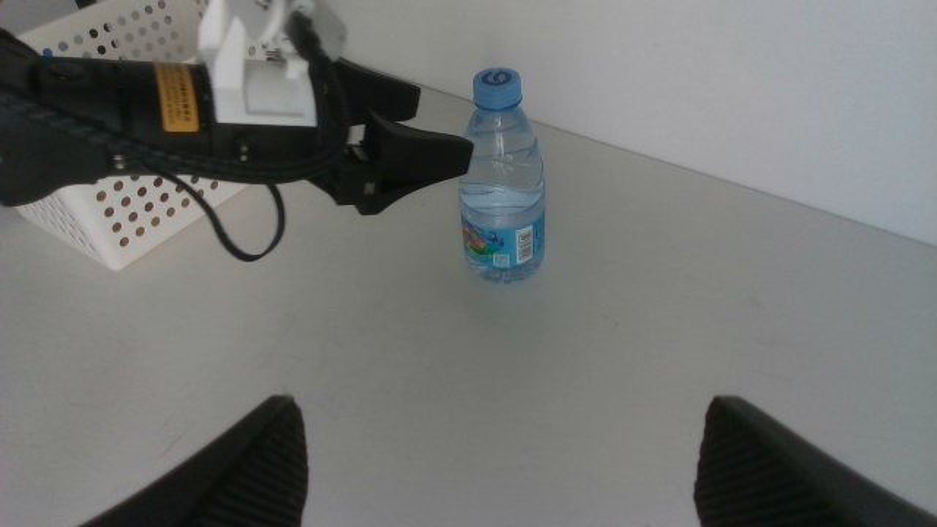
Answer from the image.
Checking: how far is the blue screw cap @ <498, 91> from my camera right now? Approximately 42.5 centimetres.
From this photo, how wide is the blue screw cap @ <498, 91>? About 3.0 centimetres.
